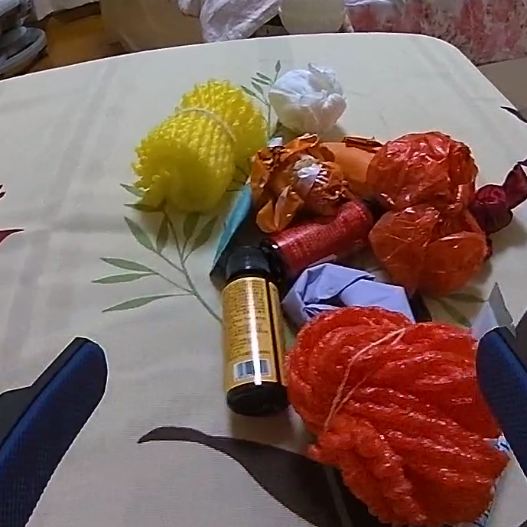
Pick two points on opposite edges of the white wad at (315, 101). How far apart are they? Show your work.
Real size ≈ 4.9 cm
Endpoints: (268, 97), (346, 105)
Size in the image = √((346 - 268)² + (105 - 97)²) = 78 px
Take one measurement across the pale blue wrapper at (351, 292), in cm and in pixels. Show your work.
Real size ≈ 4.8 cm
Endpoints: (285, 297), (404, 289)
Size in the image = √((404 - 285)² + (297 - 289)²) = 119 px
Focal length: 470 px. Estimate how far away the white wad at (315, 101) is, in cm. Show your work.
Distance = focal length · real size / size in the image = 470 · 4.9 / 78 = 29.5 cm
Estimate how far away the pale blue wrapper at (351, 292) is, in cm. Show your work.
Distance = focal length · real size / size in the image = 470 · 4.8 / 119 = 19.0 cm
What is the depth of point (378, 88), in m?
0.355
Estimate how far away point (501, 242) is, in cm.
23.0
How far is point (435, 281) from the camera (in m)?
0.192
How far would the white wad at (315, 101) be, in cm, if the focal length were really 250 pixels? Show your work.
Distance = focal length · real size / size in the image = 250 · 4.9 / 78 = 15.7 cm
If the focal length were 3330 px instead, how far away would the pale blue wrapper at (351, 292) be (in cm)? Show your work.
Distance = focal length · real size / size in the image = 3330 · 4.8 / 119 = 134.3 cm
